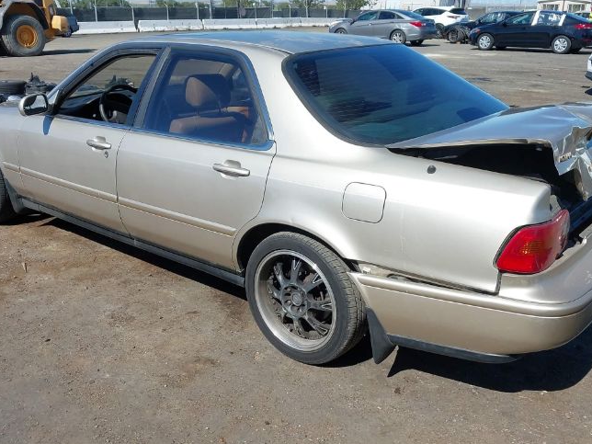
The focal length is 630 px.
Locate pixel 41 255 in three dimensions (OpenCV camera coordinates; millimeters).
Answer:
(-1848, 240, 4630)

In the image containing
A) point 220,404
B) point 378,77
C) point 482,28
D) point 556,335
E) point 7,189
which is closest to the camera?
point 556,335

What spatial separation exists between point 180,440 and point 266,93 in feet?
5.56

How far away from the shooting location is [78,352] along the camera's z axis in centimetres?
337

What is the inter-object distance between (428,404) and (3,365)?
2.13 m

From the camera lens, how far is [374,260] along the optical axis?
274 cm

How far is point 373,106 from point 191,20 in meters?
40.3

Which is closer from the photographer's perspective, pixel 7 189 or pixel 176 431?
pixel 176 431

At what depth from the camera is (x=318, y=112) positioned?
306 cm

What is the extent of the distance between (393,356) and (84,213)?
2280 millimetres

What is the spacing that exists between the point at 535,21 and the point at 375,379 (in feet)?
74.0

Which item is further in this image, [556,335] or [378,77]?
[378,77]

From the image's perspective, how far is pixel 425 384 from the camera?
3.04m

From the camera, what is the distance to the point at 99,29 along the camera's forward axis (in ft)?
116

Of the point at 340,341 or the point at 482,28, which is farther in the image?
the point at 482,28

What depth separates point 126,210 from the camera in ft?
12.6

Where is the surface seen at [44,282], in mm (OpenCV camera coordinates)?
(-1655, 399, 4194)

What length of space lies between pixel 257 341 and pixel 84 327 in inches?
39.8

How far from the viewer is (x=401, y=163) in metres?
2.74

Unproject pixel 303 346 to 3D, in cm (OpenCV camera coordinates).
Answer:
(4, 63, 320)

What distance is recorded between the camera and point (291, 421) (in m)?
2.79

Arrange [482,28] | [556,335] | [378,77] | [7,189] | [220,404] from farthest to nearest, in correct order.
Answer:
[482,28], [7,189], [378,77], [220,404], [556,335]

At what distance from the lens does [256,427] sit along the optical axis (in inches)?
109
